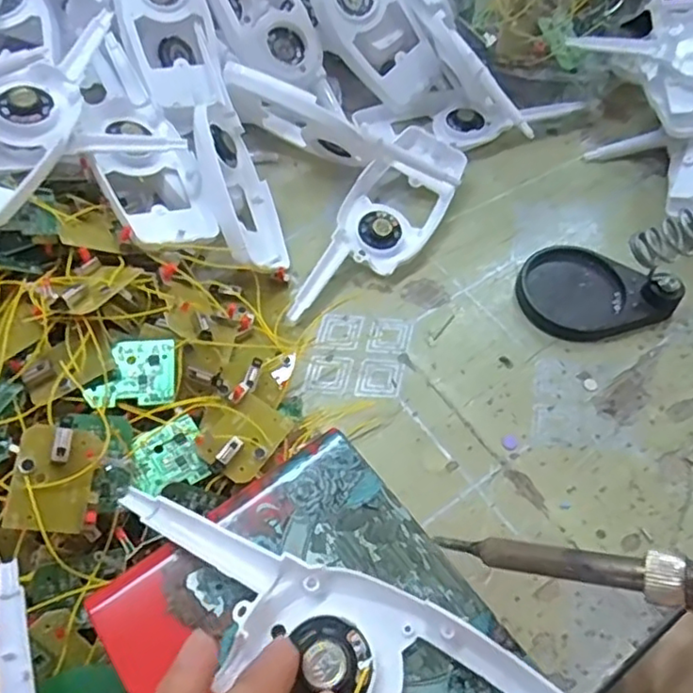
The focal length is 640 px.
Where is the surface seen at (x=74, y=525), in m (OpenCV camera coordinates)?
(-0.112, 0.074, 0.264)

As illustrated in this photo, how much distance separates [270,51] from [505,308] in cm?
23.6

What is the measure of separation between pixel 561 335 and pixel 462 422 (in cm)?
8.5

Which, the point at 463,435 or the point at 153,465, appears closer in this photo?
the point at 153,465

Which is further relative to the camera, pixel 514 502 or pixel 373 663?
pixel 514 502

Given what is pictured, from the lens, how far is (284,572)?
209 millimetres

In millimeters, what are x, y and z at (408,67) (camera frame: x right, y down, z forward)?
(45, -202, 462)

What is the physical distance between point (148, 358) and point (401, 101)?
27.5cm

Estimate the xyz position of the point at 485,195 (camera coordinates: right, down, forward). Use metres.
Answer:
(0.097, -0.106, 0.447)

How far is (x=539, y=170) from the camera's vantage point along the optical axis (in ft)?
1.542

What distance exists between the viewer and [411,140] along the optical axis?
44.4 cm

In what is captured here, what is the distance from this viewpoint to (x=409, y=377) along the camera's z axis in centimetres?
36.7

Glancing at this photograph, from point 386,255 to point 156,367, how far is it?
6.53 inches

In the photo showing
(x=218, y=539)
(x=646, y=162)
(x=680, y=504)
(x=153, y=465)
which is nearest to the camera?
(x=218, y=539)

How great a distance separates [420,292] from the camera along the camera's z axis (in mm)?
401

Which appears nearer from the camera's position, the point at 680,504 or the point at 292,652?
the point at 292,652

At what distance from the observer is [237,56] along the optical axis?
1.435ft

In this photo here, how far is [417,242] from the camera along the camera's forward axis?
1.359 ft

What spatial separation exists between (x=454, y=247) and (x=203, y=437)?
8.33 inches

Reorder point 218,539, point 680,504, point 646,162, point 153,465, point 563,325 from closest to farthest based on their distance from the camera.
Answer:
point 218,539, point 153,465, point 680,504, point 563,325, point 646,162

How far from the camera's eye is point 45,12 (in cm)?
43.7

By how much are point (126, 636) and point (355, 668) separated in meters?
0.076

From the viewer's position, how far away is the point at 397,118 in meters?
0.478
